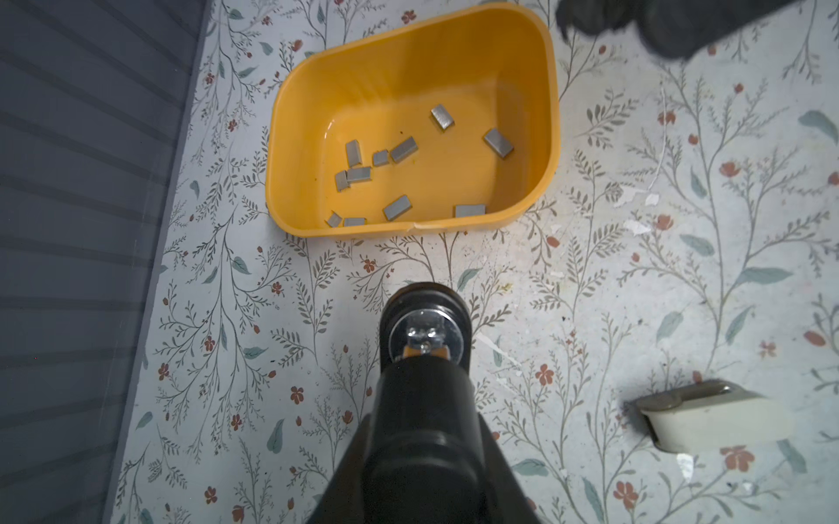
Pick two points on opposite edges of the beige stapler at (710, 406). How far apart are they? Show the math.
True size ≈ 4.2 cm
Edge pixels: (706, 381), (717, 448)
Size in the image = √((717 - 706)² + (448 - 381)²) = 68 px
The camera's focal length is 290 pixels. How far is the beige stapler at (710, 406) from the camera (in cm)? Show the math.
Depth = focal length · true size / size in the image = 290 · 4.2 / 68 = 17.9 cm
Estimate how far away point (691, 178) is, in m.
0.226
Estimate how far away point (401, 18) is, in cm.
33.2
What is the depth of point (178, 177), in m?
0.418
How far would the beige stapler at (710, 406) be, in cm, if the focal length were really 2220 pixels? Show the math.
Depth = focal length · true size / size in the image = 2220 · 4.2 / 68 = 137.1 cm
